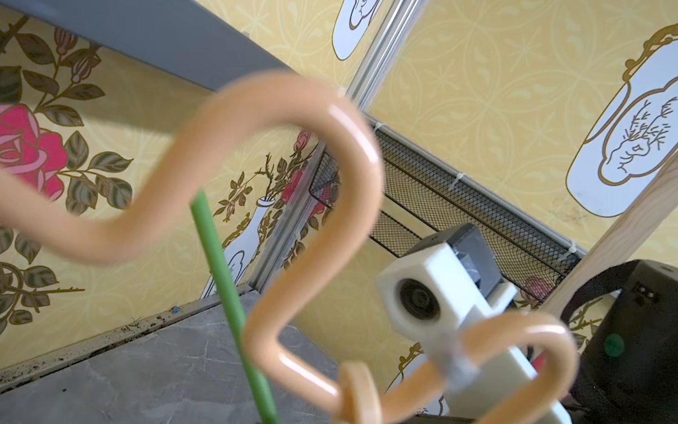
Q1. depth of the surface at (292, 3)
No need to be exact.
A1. 19 inches

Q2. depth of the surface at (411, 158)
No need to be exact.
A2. 27 inches

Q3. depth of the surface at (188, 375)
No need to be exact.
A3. 19 inches

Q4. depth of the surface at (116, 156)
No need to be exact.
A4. 14 inches

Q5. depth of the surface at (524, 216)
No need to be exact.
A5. 25 inches

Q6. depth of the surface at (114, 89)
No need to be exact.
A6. 13 inches

